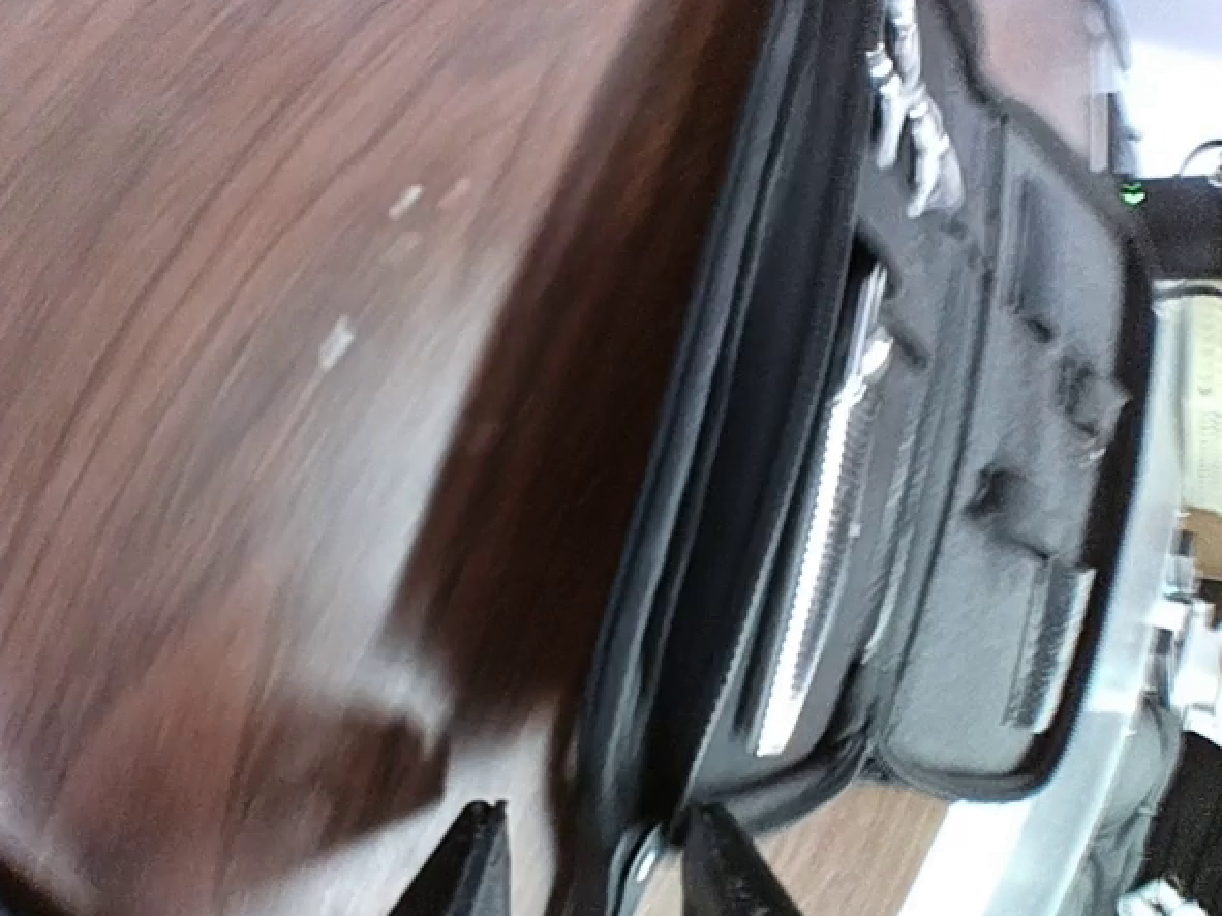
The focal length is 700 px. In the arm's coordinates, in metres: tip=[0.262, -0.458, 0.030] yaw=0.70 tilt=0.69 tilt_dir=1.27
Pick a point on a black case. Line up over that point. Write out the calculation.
Black case: at (999, 464)
Going straight down, the gripper lands at: (595, 836)
Error right in the picture ≈ 0.140 m
Error up in the picture ≈ 0.050 m
Picture right, in the arm's axes = (cos(yaw), sin(yaw)) = (cos(0.70), sin(0.70)) = (0.765, 0.644)
Picture up, in the arm's axes = (-sin(yaw), cos(yaw)) = (-0.644, 0.765)
Move = error right * picture right + error up * picture up = 0.140 * (0.765, 0.644) + 0.050 * (-0.644, 0.765) = (0.075, 0.128) m
Target = tip + move = (0.262, -0.458) + (0.075, 0.128) = (0.337, -0.330) m
Distance to move = sqrt(0.075^2 + 0.128^2) = 0.148 m
Lined up already (within 0.02 m)? 0.148 >= 0.02, so no
